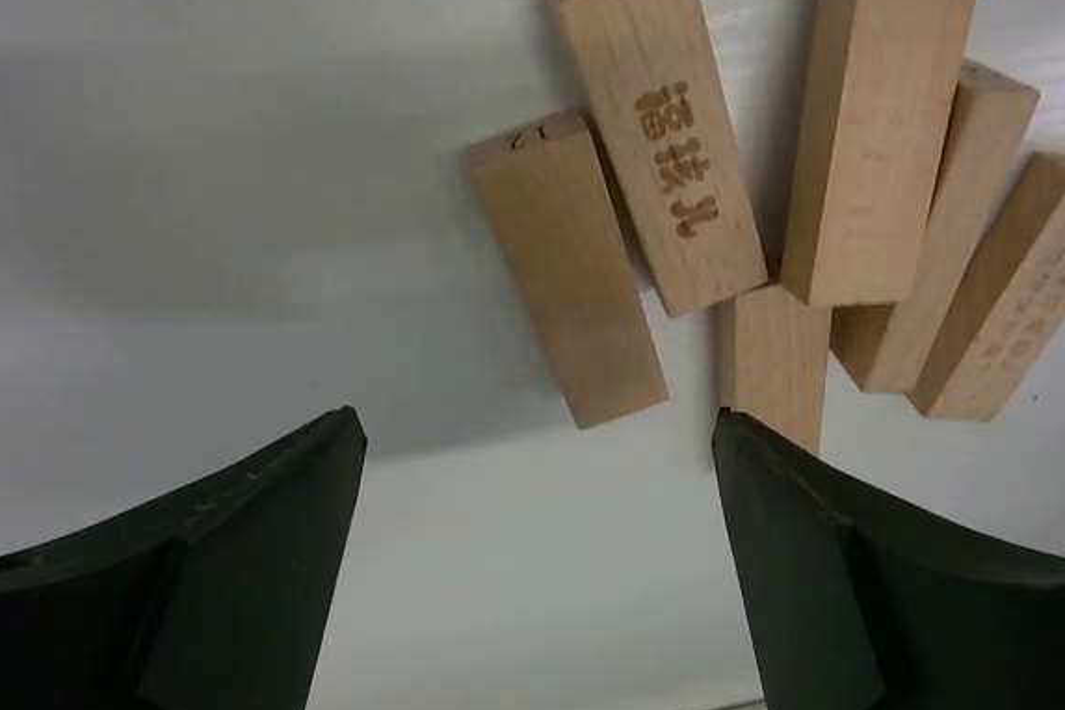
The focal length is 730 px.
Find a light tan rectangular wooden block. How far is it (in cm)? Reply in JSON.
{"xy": [627, 12], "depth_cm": 12.7}
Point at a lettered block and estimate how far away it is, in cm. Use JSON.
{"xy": [772, 341], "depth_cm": 17.7}
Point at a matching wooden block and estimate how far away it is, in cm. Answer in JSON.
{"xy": [536, 173], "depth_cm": 14.2}
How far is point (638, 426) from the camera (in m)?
0.205
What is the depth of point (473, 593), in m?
0.237
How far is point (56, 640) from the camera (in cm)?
6.1
